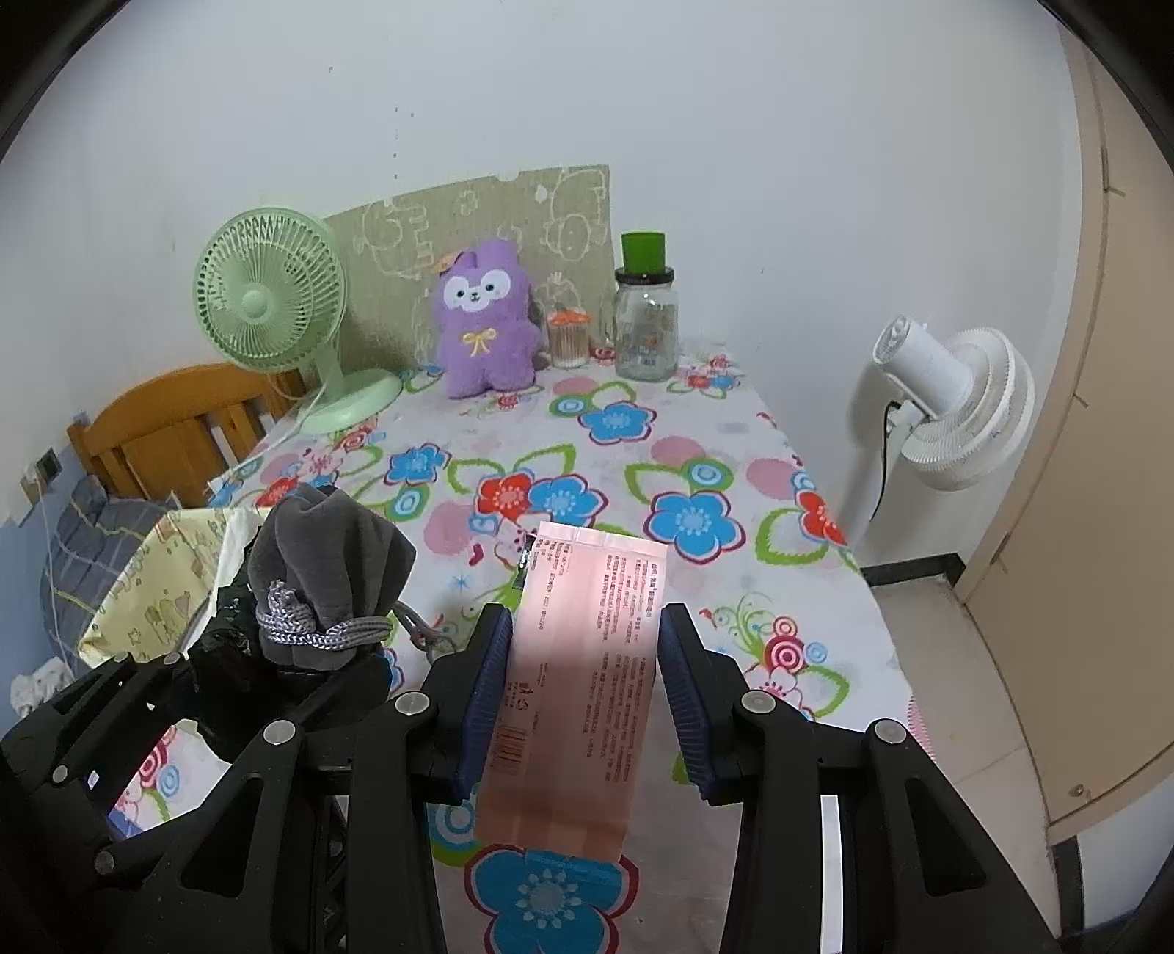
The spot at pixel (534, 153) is 31.2 cm above the table.
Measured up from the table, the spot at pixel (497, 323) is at 8.8 cm.
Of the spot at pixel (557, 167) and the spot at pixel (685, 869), the spot at pixel (685, 869) is lower.
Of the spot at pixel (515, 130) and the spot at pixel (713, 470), the spot at pixel (515, 130) is higher.
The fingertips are 14.1 cm off the table.
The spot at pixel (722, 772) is 17.5 cm above the table.
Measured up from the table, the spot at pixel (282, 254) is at 25.5 cm.
